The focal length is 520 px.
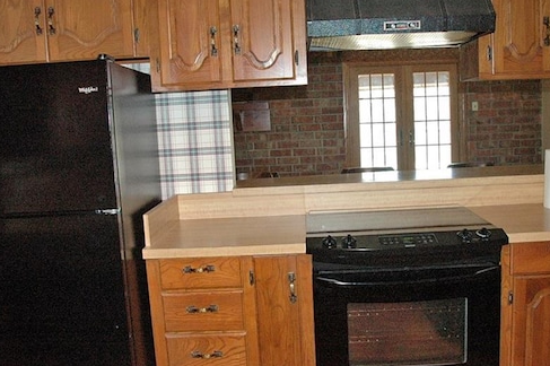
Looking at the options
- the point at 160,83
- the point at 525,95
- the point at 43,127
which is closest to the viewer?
the point at 43,127

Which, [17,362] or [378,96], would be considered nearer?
[17,362]

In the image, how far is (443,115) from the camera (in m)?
5.88

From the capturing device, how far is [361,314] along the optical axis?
2002 mm

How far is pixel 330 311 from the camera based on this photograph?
1.99 meters

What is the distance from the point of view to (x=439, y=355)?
2.02 metres

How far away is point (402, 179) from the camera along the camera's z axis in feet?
8.29

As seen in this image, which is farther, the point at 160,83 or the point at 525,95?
the point at 525,95

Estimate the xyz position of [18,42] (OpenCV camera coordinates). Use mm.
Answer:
(-1068, -587, 2197)

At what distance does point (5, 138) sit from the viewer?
6.14ft

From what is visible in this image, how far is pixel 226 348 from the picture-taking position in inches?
79.2

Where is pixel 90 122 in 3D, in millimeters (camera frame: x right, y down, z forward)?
(-645, -212, 1838)

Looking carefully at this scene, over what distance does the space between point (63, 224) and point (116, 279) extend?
0.27 metres

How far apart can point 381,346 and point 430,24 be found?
50.7 inches

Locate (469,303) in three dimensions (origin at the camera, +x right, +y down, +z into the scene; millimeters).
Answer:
(750, 465, 1970)

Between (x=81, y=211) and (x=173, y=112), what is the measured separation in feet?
2.53

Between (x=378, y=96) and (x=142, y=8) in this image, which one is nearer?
(x=142, y=8)

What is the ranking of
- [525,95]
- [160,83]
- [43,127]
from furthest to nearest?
1. [525,95]
2. [160,83]
3. [43,127]

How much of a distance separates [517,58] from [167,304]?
1779 mm

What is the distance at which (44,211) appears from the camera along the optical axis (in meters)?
1.88

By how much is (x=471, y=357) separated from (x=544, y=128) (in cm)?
457

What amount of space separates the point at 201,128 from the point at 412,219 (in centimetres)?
106

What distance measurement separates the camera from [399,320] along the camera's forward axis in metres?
2.00
